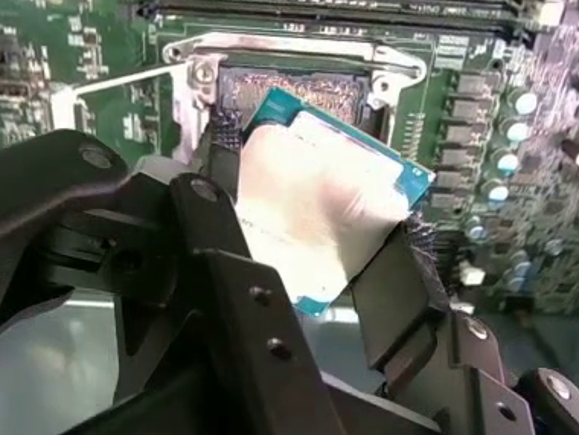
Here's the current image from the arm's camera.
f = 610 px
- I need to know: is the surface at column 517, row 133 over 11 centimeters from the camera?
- yep
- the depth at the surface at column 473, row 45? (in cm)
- 24 centimeters
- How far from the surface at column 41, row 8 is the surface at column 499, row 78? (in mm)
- 179 millimeters
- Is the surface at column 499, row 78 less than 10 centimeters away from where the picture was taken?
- nope
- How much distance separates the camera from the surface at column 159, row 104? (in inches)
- 10 inches
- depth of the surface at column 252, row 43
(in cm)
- 23 centimeters
